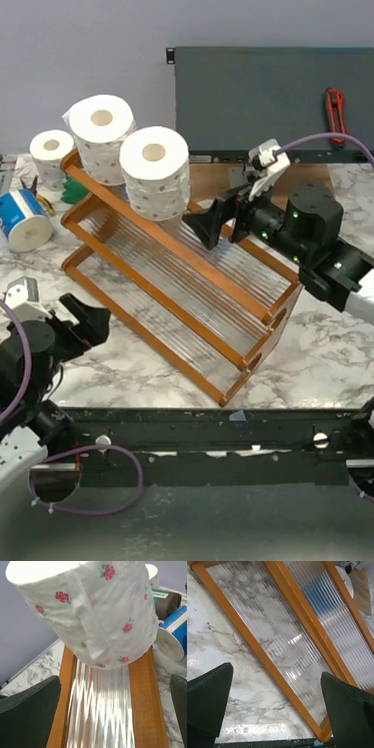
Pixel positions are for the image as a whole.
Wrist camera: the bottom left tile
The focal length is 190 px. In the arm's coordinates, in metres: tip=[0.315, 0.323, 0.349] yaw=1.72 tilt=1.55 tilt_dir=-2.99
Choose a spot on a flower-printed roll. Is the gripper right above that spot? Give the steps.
Flower-printed roll: pixel (87, 601)
Spot straight below the gripper: (128, 704)
Gap right in the image ≈ -0.005 m
Gap up in the image ≈ 0.034 m
Image right, in the arm's axes = (cos(yaw), sin(yaw)) = (cos(1.72), sin(1.72)) = (-0.149, 0.989)
Image up, in the arm's axes = (-sin(yaw), cos(yaw)) = (-0.989, -0.149)
Move = gap right · image right + gap up · image up = -0.005 · (-0.149, 0.989) + 0.034 · (-0.989, -0.149) = (-0.033, -0.010) m
New position = tip + move = (0.315, 0.323) + (-0.033, -0.010) = (0.282, 0.313) m
Distance to move = √((-0.033)² + (-0.010)²) = 0.034 m
Lined up (within 0.02 m)? 0.034 ≥ 0.02, so no
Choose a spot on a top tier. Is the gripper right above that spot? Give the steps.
Top tier: pixel (144, 701)
Spot straight below the gripper: (128, 704)
Gap right in the image ≈ 0.018 m
Gap up in the image ≈ -0.003 m
Image right, in the arm's axes = (cos(yaw), sin(yaw)) = (cos(1.72), sin(1.72)) = (-0.149, 0.989)
Image up, in the arm's axes = (-sin(yaw), cos(yaw)) = (-0.989, -0.149)
Move = gap right · image right + gap up · image up = 0.018 · (-0.149, 0.989) + (-0.003) · (-0.989, -0.149) = (0.000, 0.018) m
New position = tip + move = (0.315, 0.323) + (0.000, 0.018) = (0.315, 0.341) m
Distance to move = √(0.000² + 0.018²) = 0.018 m
Lined up (within 0.02 m)? 0.018 < 0.02, so yes
